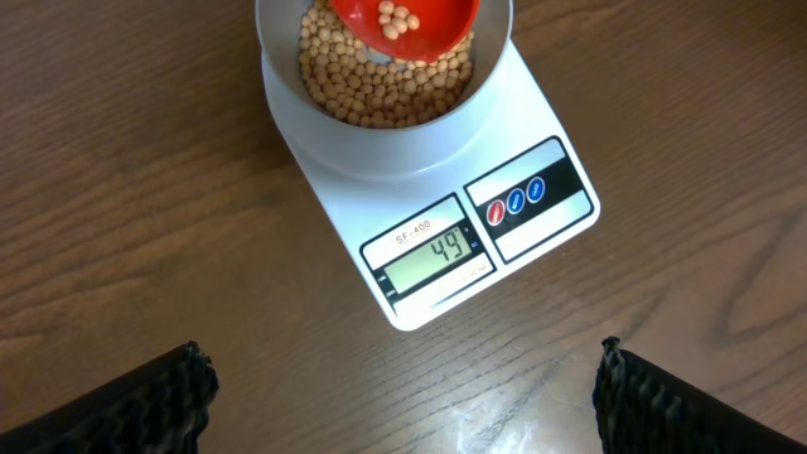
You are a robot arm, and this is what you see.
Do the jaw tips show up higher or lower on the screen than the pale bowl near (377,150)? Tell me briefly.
The jaw tips are lower in the photo.
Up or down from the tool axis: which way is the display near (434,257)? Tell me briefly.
It's down in the gripper's frame.
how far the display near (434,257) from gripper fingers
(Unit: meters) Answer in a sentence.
The distance separating the display near (434,257) from the fingertips is 0.156 meters.
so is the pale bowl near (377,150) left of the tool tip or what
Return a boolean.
True
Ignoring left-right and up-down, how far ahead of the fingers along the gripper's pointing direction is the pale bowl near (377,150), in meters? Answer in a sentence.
The axial distance from the jaws to the pale bowl near (377,150) is 0.137 meters.
